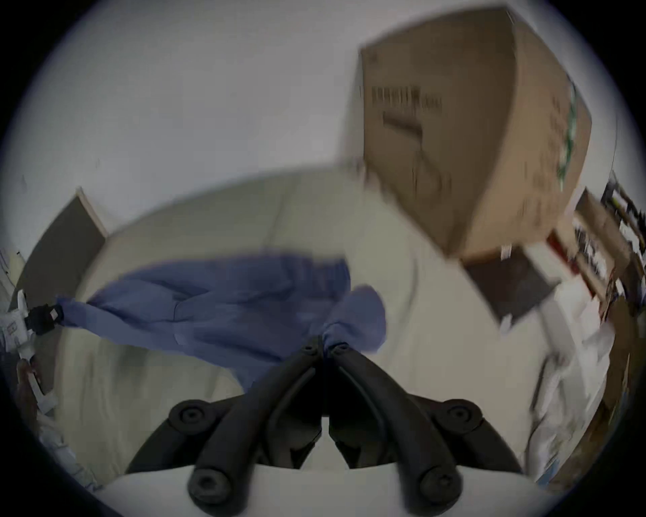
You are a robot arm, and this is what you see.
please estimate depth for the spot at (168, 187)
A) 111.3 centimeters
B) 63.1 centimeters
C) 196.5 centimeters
B)
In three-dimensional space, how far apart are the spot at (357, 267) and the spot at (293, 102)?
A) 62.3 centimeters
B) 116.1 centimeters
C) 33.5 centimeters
A)
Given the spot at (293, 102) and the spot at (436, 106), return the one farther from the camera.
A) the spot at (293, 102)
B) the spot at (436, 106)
A)
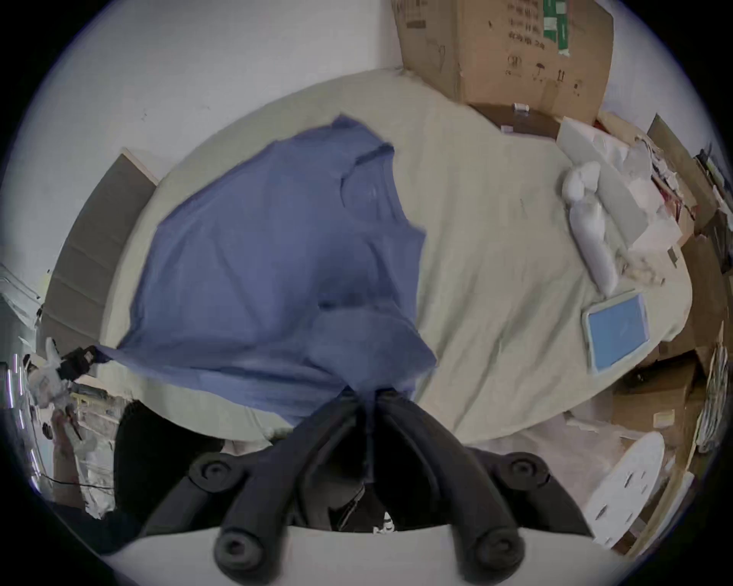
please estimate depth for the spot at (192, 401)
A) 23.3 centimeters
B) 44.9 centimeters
A)
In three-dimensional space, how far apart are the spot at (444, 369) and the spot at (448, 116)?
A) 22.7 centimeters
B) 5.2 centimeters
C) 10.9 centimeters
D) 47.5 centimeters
D)
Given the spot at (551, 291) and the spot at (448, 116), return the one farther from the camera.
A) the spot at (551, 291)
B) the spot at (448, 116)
B)
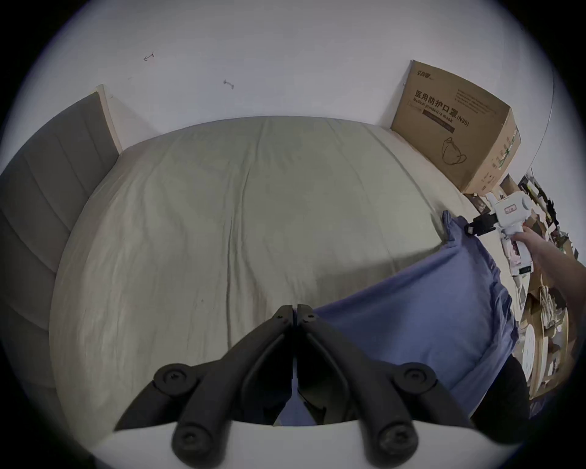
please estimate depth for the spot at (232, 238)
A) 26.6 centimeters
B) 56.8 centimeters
A)
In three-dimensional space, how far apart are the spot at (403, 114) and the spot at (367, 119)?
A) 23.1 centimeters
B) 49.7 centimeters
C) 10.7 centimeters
A)
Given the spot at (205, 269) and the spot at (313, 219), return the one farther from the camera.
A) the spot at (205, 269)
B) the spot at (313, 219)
B)
